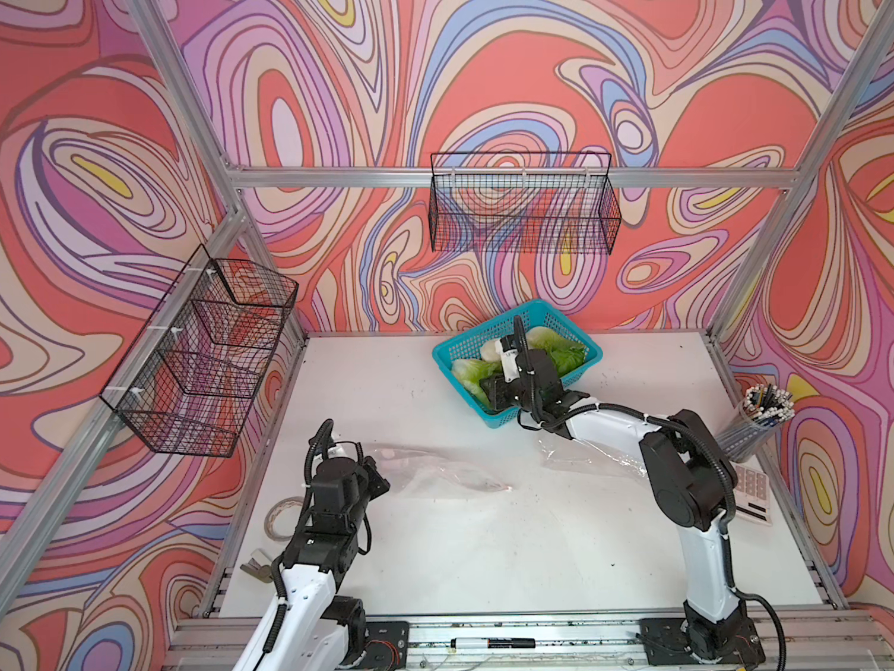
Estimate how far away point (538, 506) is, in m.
0.911
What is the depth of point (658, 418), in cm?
58.4
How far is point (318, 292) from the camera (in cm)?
115.7
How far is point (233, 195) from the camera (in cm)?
91.2
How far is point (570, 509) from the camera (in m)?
0.912
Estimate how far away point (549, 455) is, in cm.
92.8
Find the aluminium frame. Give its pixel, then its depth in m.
(242, 212), 0.937 m
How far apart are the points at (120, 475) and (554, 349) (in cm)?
83.2
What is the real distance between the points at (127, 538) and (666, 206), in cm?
119.7
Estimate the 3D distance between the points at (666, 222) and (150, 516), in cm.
117.9
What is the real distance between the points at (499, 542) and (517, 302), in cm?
62.8
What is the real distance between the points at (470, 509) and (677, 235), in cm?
79.4
